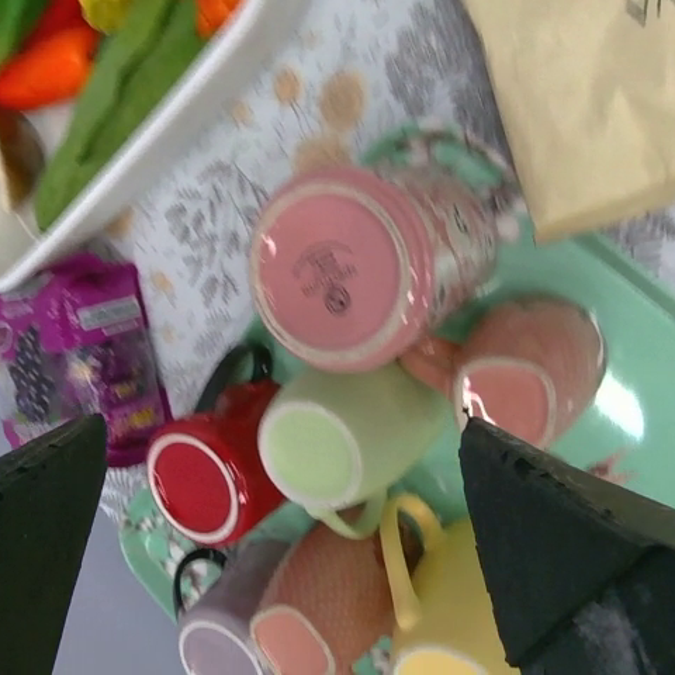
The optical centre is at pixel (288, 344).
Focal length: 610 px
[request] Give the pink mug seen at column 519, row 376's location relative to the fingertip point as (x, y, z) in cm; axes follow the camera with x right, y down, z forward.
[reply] (9.6, -0.6, 9.6)
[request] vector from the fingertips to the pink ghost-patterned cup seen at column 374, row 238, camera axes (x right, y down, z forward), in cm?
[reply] (3.6, -6.0, 8.5)
